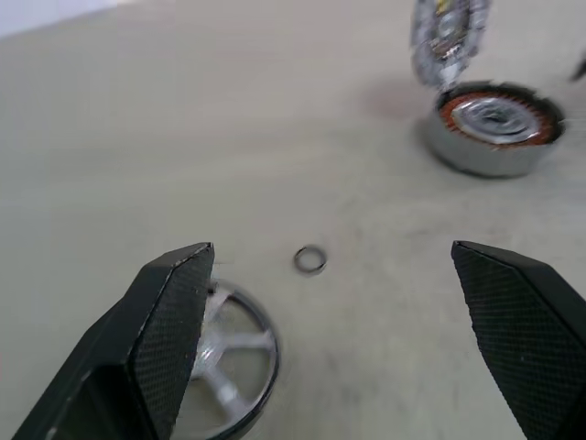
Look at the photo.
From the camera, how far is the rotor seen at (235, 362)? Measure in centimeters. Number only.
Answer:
18
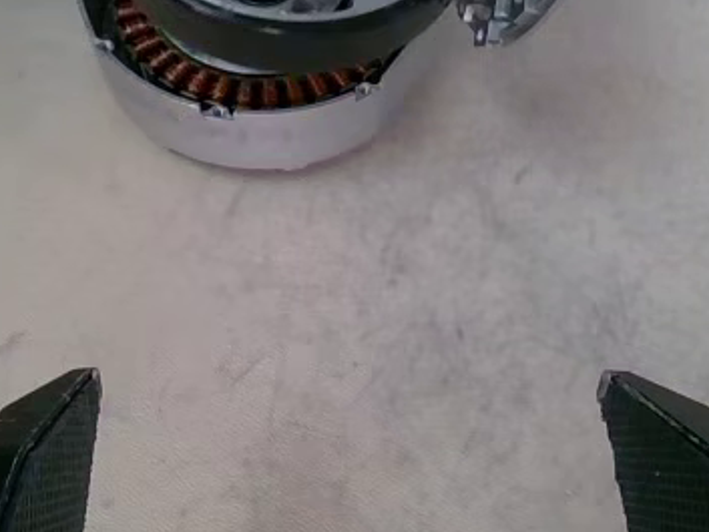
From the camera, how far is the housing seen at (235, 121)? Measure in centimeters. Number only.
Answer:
18
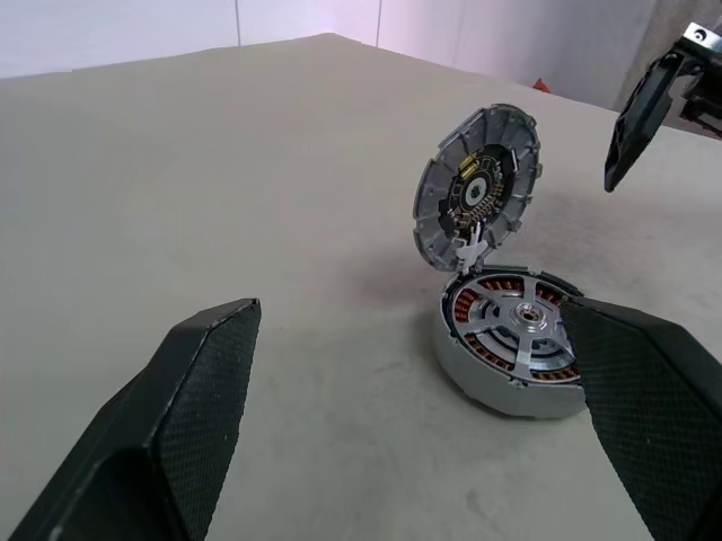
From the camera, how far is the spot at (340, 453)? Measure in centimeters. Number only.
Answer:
20
